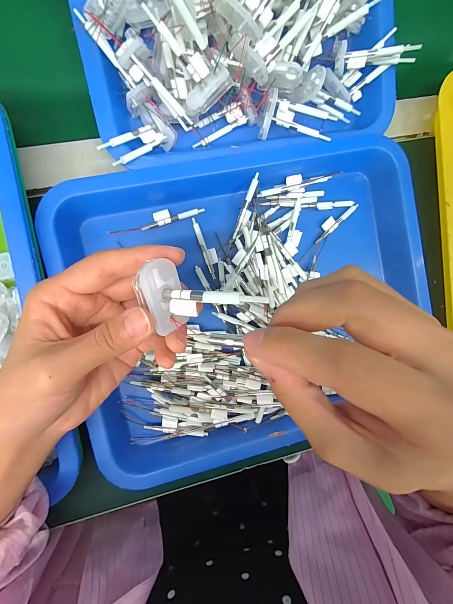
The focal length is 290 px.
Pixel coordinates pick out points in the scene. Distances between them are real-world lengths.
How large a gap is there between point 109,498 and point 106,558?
0.169ft

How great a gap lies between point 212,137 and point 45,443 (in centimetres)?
27.0

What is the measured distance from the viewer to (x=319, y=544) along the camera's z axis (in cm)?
21.2

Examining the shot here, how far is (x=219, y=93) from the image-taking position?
0.214 metres

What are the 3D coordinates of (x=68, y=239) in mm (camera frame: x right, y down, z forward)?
(-135, -53, 245)

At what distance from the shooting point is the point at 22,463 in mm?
170

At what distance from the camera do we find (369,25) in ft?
0.830

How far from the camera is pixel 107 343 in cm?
13.8

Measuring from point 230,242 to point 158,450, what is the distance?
20.6 centimetres

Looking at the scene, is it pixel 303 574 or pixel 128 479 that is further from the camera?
pixel 128 479

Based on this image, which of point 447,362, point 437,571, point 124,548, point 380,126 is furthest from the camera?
point 380,126

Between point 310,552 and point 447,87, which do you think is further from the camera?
point 447,87

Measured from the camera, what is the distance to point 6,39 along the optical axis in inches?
25.46

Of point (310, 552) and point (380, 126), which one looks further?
point (380, 126)

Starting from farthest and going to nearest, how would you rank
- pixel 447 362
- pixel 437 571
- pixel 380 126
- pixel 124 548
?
1. pixel 380 126
2. pixel 124 548
3. pixel 437 571
4. pixel 447 362

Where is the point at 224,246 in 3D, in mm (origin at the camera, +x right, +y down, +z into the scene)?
(-2, -53, 274)

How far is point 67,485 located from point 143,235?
215mm

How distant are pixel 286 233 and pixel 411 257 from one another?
12.2cm

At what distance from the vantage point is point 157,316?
0.141 m

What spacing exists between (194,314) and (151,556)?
0.762 feet

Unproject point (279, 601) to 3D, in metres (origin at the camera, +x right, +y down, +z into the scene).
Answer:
(0.036, 0.202, 0.194)

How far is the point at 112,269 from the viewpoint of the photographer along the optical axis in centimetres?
14.9

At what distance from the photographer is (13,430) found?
145 mm
